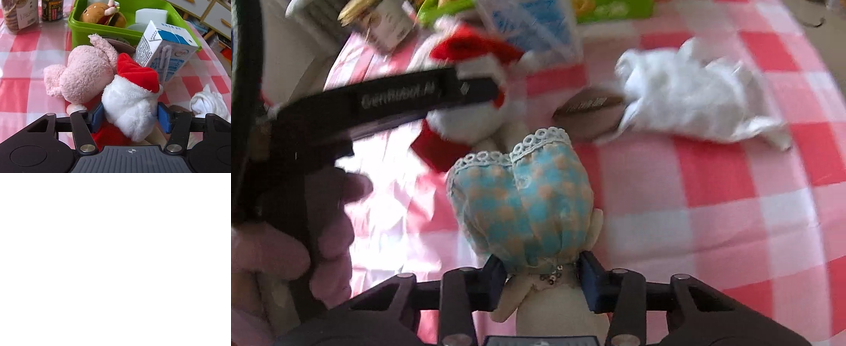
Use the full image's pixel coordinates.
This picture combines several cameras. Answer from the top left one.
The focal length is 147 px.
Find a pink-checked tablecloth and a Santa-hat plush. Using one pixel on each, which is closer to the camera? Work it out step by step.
Pink-checked tablecloth: at (14, 56), depth ≈ 18.9 cm
Santa-hat plush: at (132, 95), depth ≈ 12.4 cm
Depths: 12.4 < 18.9
Closer to the camera: Santa-hat plush
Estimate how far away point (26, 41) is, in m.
0.22
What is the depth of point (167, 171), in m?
0.05
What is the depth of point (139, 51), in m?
0.20
